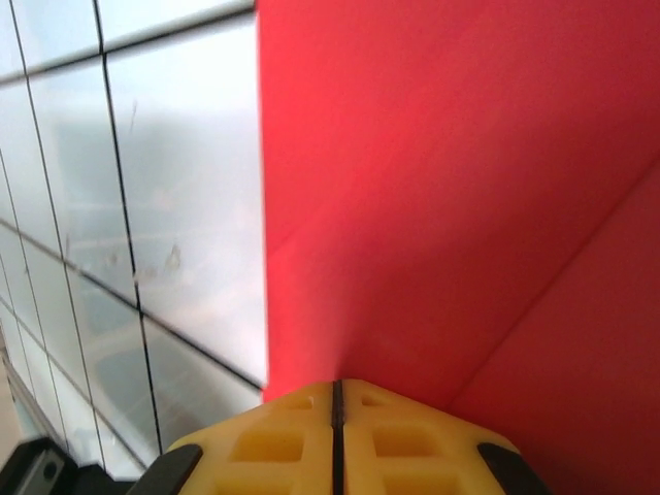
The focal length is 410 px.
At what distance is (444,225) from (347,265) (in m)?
0.023

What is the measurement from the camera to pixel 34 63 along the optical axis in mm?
195

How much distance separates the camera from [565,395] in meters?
0.061

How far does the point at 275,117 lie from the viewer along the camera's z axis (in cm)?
8.9

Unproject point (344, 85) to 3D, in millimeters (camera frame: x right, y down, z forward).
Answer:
(3, -30, 74)

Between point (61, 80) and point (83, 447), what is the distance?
0.918 ft

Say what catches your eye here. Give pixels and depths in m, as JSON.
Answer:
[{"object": "red paper", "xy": [443, 206], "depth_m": 0.066}]

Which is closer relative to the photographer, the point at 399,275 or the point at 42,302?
the point at 399,275

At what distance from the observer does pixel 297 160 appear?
8.6 centimetres

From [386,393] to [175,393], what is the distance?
0.117 m

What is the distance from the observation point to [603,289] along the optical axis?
56mm

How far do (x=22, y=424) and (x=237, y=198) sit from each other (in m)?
0.631

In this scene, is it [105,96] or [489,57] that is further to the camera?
[105,96]

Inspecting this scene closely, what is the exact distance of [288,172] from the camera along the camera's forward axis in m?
0.089

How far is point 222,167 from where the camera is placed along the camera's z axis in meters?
0.110

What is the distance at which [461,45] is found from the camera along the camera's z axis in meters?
0.061

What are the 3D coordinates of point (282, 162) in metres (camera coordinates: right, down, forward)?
(-0.010, -0.020, 0.090)
